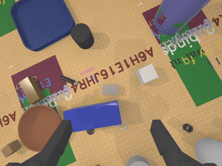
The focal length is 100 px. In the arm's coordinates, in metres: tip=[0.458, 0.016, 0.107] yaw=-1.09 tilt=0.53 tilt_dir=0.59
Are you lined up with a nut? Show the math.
Nut: pixel (189, 129)
Spot straight below the gripper: (114, 109)
Gap right in the picture ≈ 0.170 m
Gap up in the picture ≈ -0.052 m
Picture right, in the arm's axes = (cos(yaw), sin(yaw)) = (cos(-1.09), sin(-1.09)) = (0.462, -0.887)
Picture up, in the arm's axes = (-sin(yaw), cos(yaw)) = (0.887, 0.462)
Move = gap right * picture right + gap up * picture up = 0.170 * (0.462, -0.887) + (-0.052) * (0.887, 0.462) = (0.032, -0.175) m
Target = tip + move = (0.458, 0.016) + (0.032, -0.175) = (0.490, -0.159) m
Distance to move = sqrt(0.032^2 + (-0.175)^2) = 0.178 m
Lined up (within 0.02 m)? 0.178 >= 0.02, so no
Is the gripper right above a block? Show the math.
Block: pixel (110, 90)
Spot straight below the gripper: (114, 109)
Gap right in the picture ≈ -0.009 m
Gap up in the picture ≈ 0.039 m
Picture right, in the arm's axes = (cos(yaw), sin(yaw)) = (cos(-1.09), sin(-1.09)) = (0.462, -0.887)
Picture up, in the arm's axes = (-sin(yaw), cos(yaw)) = (0.887, 0.462)
Move = gap right * picture right + gap up * picture up = -0.009 * (0.462, -0.887) + 0.039 * (0.887, 0.462) = (0.030, 0.026) m
Target = tip + move = (0.458, 0.016) + (0.030, 0.026) = (0.488, 0.042) m
Distance to move = sqrt(0.030^2 + 0.026^2) = 0.040 m
Lined up (within 0.02 m)? 0.040 >= 0.02, so no
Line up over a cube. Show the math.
Cube: pixel (146, 74)
Spot straight below the gripper: (114, 109)
Gap right in the picture ≈ 0.071 m
Gap up in the picture ≈ 0.073 m
Picture right, in the arm's axes = (cos(yaw), sin(yaw)) = (cos(-1.09), sin(-1.09)) = (0.462, -0.887)
Picture up, in the arm's axes = (-sin(yaw), cos(yaw)) = (0.887, 0.462)
Move = gap right * picture right + gap up * picture up = 0.071 * (0.462, -0.887) + 0.073 * (0.887, 0.462) = (0.098, -0.029) m
Target = tip + move = (0.458, 0.016) + (0.098, -0.029) = (0.556, -0.013) m
Distance to move = sqrt(0.098^2 + (-0.029)^2) = 0.102 m
Already lined up (within 0.02 m)? 0.102 >= 0.02, so no
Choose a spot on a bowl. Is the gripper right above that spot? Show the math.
Bowl: pixel (37, 126)
Spot straight below the gripper: (114, 109)
Gap right in the picture ≈ -0.194 m
Gap up in the picture ≈ -0.053 m
Picture right, in the arm's axes = (cos(yaw), sin(yaw)) = (cos(-1.09), sin(-1.09)) = (0.462, -0.887)
Picture up, in the arm's axes = (-sin(yaw), cos(yaw)) = (0.887, 0.462)
Move = gap right * picture right + gap up * picture up = -0.194 * (0.462, -0.887) + (-0.053) * (0.887, 0.462) = (-0.137, 0.148) m
Target = tip + move = (0.458, 0.016) + (-0.137, 0.148) = (0.321, 0.164) m
Distance to move = sqrt((-0.137)^2 + 0.148^2) = 0.202 m
Lined up (within 0.02 m)? 0.202 >= 0.02, so no
